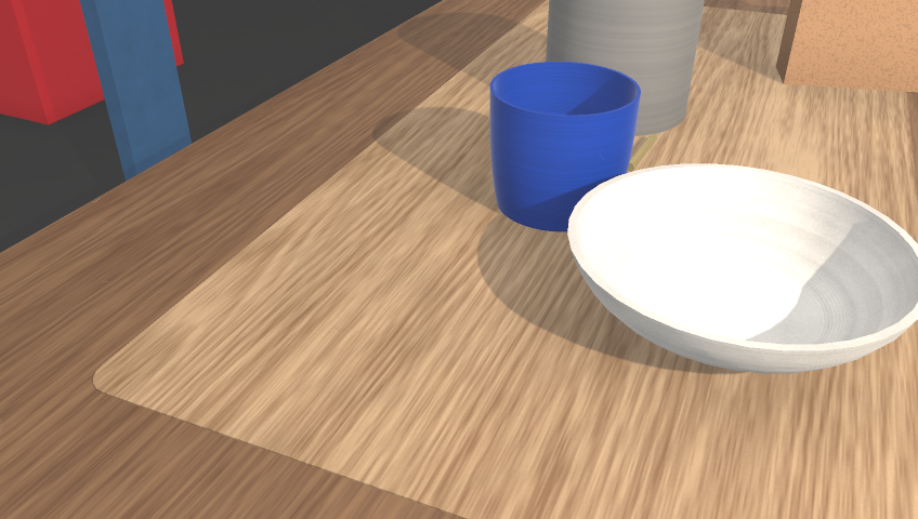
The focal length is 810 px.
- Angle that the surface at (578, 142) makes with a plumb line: 1°
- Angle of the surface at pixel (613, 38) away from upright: 0°
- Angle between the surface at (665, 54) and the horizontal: 90°
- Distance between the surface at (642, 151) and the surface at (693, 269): 105 millimetres
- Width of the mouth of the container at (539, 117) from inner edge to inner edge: 60 millimetres
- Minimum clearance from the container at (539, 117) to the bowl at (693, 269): 9 millimetres
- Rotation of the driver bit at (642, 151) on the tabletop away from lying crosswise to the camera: 62°
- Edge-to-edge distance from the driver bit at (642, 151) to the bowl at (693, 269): 60 millimetres
